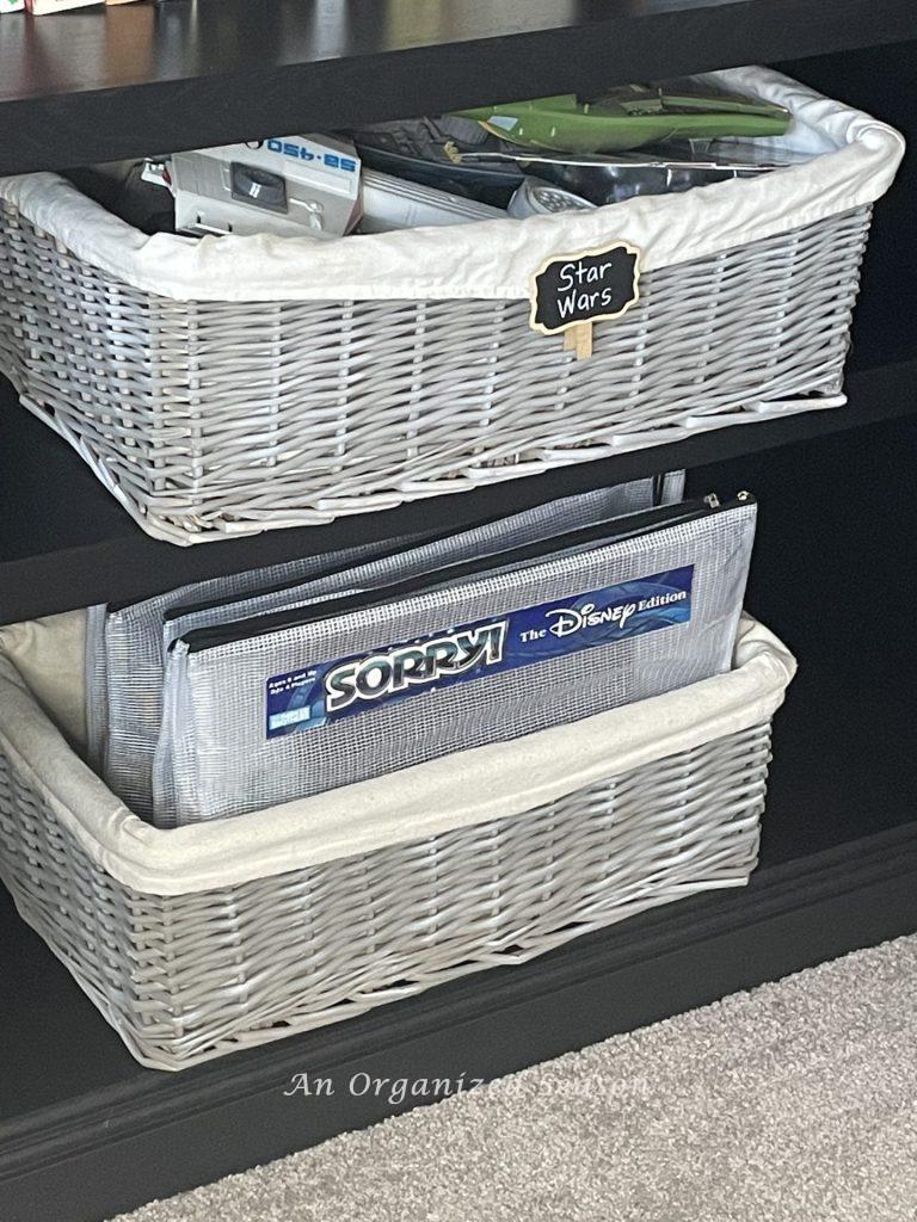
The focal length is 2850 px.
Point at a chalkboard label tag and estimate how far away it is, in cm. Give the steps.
Location: (583, 289)
Edge pixels: (529, 314), (639, 263)
Size in pixels = √((639 − 529)² + (314 − 263)²) = 121 px
Physical size ≈ 6.1 cm
Distance = focal length × physical size / size in pixels = 2850 × 6.1 / 121 = 143.7 cm
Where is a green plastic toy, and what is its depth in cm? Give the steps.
Location: (628, 118)
Edge pixels: (462, 116), (787, 113)
Size in pixels = √((787 − 462)² + (116 − 113)²) = 325 px
Physical size ≈ 17.2 cm
Distance = focal length × physical size / size in pixels = 2850 × 17.2 / 325 = 150.8 cm
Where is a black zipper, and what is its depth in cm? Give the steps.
Location: (466, 571)
Edge pixels: (172, 645), (750, 493)
Size in pixels = √((750 − 172)² + (645 − 493)²) = 598 px
Physical size ≈ 32.7 cm
Distance = focal length × physical size / size in pixels = 2850 × 32.7 / 598 = 155.8 cm
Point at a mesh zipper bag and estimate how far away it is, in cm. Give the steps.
Location: (457, 705)
Edge pixels: (159, 754), (746, 573)
Size in pixels = √((746 − 159)² + (754 − 573)²) = 614 px
Physical size ≈ 33.5 cm
Distance = focal length × physical size / size in pixels = 2850 × 33.5 / 614 = 155.5 cm
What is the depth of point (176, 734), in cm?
151.0
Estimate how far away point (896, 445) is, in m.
1.81
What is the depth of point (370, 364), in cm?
141.4
